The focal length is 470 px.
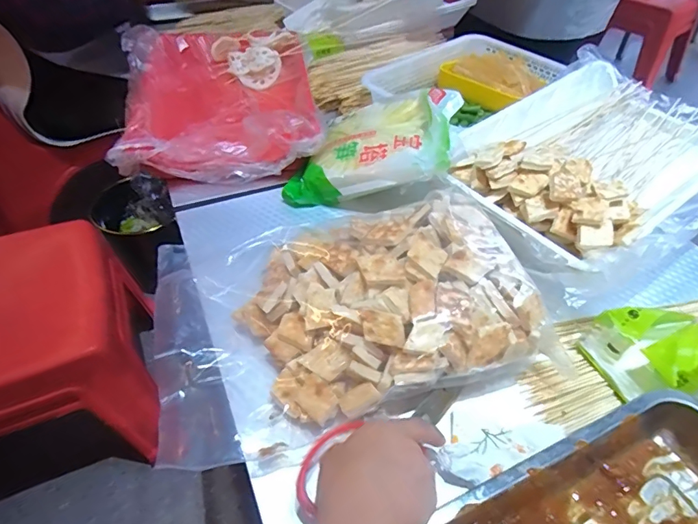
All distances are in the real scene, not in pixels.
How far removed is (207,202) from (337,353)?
326 millimetres

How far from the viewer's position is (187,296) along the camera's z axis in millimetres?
488

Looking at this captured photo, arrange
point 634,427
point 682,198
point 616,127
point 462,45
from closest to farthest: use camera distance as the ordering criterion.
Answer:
point 634,427 < point 682,198 < point 616,127 < point 462,45

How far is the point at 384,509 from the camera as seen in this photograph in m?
0.28

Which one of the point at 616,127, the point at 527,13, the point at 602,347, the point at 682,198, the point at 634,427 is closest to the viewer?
the point at 634,427

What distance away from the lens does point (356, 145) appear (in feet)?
2.05

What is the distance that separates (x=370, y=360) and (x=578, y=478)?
19.7 centimetres

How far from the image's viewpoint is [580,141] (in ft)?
2.20

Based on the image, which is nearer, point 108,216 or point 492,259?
point 492,259

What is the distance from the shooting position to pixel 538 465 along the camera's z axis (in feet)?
1.19

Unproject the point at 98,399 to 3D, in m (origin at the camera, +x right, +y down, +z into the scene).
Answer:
(-0.413, 0.226, 0.776)

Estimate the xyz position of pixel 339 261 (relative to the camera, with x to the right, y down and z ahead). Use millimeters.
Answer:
(-9, -1, 468)

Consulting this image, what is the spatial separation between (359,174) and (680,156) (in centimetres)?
46.8

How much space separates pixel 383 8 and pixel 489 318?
0.76 meters

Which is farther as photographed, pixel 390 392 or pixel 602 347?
pixel 602 347

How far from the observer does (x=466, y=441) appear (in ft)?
1.36

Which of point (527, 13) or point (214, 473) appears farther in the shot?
point (527, 13)

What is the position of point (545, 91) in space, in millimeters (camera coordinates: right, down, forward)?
(299, -259, 716)

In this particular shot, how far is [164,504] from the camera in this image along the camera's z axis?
90.2 cm

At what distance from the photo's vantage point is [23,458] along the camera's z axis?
90.4 centimetres

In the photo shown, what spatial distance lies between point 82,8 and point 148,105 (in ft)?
1.46

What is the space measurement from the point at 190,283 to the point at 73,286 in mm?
472

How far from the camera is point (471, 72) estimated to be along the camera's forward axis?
798 millimetres
